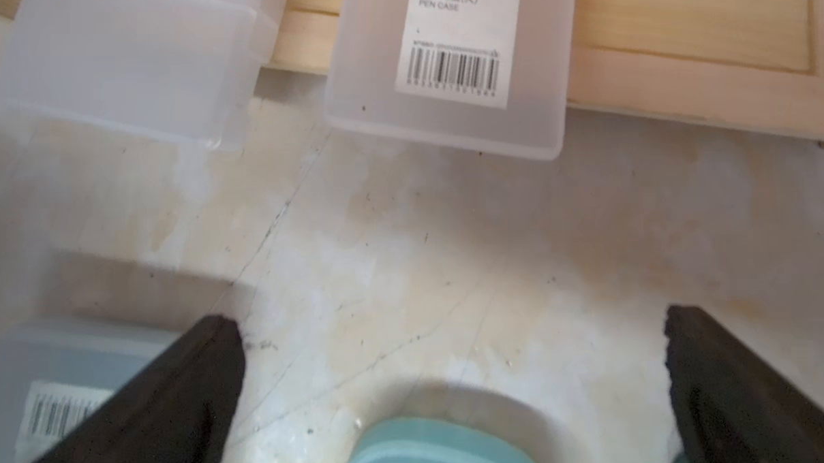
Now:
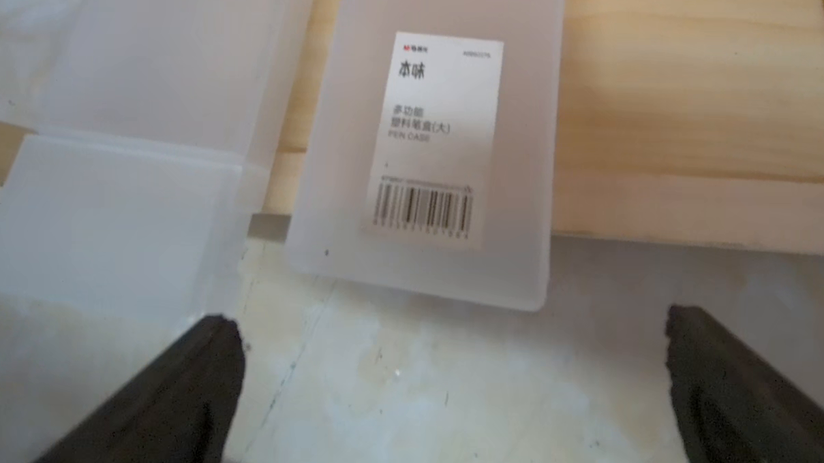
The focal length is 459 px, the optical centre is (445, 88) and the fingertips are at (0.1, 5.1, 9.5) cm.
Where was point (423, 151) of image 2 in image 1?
[453, 19]
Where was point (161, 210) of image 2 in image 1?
[177, 45]
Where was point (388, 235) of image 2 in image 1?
[420, 92]
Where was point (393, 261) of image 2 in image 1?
[423, 116]
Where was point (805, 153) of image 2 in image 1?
[770, 45]
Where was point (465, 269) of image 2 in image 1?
[489, 124]
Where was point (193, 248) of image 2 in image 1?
[208, 80]
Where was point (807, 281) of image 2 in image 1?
[749, 159]
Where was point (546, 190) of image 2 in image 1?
[565, 60]
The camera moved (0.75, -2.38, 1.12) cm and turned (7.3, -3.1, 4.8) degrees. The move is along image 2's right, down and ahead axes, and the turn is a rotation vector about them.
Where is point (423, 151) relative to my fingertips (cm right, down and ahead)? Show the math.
Same point in image 1: (453, 19)
Lens distortion: small, but non-square pixels can throw off triangulation
Depth by eye ≈ 13.4 cm
Right of the camera = (x - centre x) × depth / focal length = (423 - 445) × 13.4 / 459 = -0.6 cm
Down from the camera = (y - centre y) × depth / focal length = (151 - 88) × 13.4 / 459 = 1.8 cm
Offset = (right, down, depth) - fingertips = (-0.6, 1.8, 13.4) - (0.1, 5.1, 9.5) = (-0.7, -3.3, 3.9) cm
Between the fingers? no
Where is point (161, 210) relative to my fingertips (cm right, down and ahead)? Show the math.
Same point in image 1: (177, 45)
Lens distortion: small, but non-square pixels can throw off triangulation
Depth by eye ≈ 13.7 cm
Right of the camera ≈ -8.5 cm
Down from the camera ≈ 3.4 cm
Offset = (right, down, depth) - fingertips = (-8.5, 3.4, 13.7) - (0.1, 5.1, 9.5) = (-8.6, -1.7, 4.2) cm
Between the fingers? no
